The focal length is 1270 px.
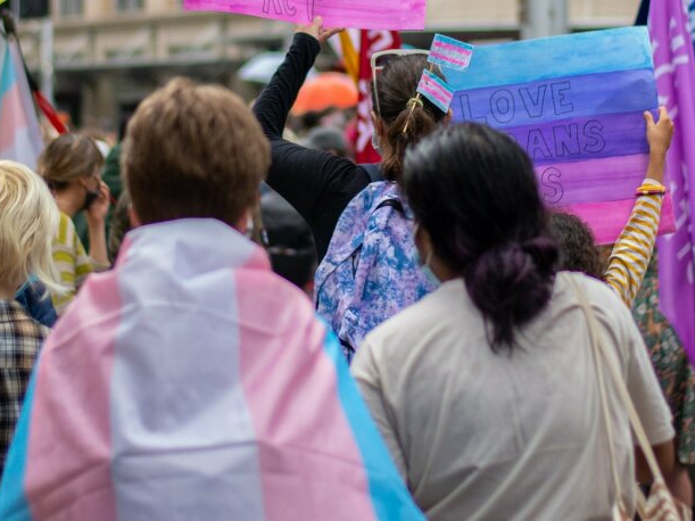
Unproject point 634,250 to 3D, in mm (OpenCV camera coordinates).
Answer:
(661, -22, 2951)

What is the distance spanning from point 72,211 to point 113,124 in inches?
1102

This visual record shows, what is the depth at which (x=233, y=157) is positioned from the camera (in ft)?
6.89

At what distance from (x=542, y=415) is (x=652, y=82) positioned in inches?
59.8

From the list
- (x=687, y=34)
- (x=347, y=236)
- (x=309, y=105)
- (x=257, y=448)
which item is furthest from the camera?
(x=309, y=105)

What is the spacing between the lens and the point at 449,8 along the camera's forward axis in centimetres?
1389

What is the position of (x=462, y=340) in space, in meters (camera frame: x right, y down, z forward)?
(0.20, 0.14, 2.18)

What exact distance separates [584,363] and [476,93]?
1371mm

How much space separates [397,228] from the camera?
2.84 metres

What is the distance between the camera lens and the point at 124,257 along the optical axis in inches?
81.2

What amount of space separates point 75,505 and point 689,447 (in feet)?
11.9

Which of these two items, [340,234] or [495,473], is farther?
[340,234]

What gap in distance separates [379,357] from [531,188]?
1.33ft

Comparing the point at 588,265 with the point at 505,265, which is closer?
the point at 505,265

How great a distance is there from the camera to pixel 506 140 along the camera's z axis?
2.27 metres

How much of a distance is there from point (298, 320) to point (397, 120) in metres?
1.06

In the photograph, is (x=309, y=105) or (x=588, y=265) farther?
(x=309, y=105)

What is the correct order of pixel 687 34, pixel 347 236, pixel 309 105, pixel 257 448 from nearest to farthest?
pixel 257 448
pixel 347 236
pixel 687 34
pixel 309 105

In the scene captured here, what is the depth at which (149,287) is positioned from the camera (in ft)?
6.54

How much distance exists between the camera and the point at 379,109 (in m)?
3.08

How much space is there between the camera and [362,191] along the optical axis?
2994mm

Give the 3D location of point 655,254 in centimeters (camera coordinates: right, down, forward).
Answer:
(113, -2, 468)

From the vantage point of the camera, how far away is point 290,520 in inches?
77.3
